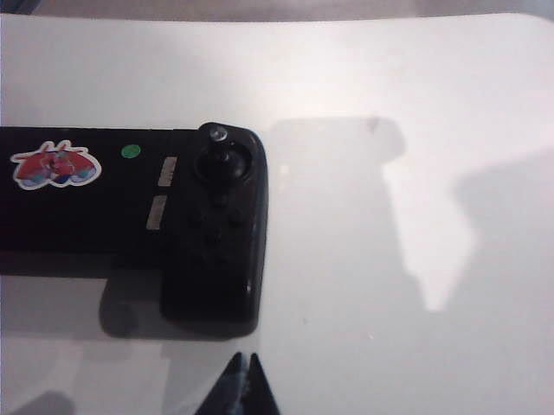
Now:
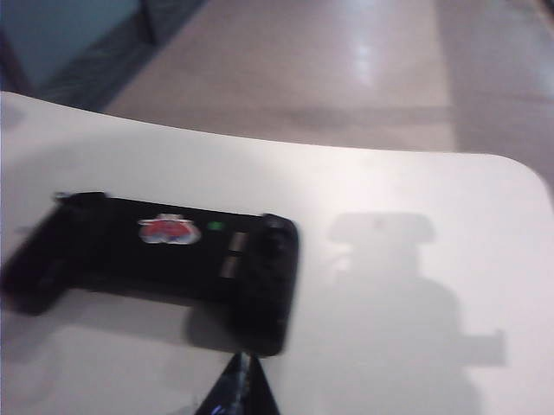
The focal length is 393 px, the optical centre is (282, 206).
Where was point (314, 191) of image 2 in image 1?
[277, 88]
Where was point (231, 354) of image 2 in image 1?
[179, 340]
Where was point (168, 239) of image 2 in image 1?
[57, 180]
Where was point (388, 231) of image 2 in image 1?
[386, 133]
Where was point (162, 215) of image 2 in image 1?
[47, 144]
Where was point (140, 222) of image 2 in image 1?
[15, 159]
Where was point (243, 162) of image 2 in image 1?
[171, 57]
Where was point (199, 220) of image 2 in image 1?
[104, 146]
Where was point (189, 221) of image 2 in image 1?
[88, 149]
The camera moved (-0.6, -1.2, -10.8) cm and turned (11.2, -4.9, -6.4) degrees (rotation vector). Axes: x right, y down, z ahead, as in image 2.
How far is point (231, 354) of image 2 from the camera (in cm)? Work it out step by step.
Same point in image 1: (179, 340)
Lens distortion: small
Without the rotation = (179, 340) rotated by (-11.2, 4.9, 6.4) degrees = (187, 417)
Parallax in y = 417 − 354 = 63 px
Pixels from centre = 417 − 206 = 211 px
Depth = (focal length × move down − pixels from centre × move ahead) / parallax = (393 × (-1.2) − 211 × (-10.8)) / 63 = (-471.6 − (-2278.8)) / 63 = 1807.2 / 63 = 28.7 cm
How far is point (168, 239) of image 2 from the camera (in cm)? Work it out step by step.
Same point in image 1: (57, 180)
Lens distortion: small
Without the rotation = (57, 180) rotated by (-11.2, 4.9, 6.4) degrees = (99, 234)
Parallax in x = 99 − 168 = -69 px
Pixels from centre = 99 − 282 = -183 px
Depth = (focal length × move right − pixels from centre × move ahead) / parallax = (393 × (-0.6) − (-183) × (-10.8)) / (-69) = (-235.8 − 1976.4) / (-69) = -2212.2 / (-69) = 32.1 cm
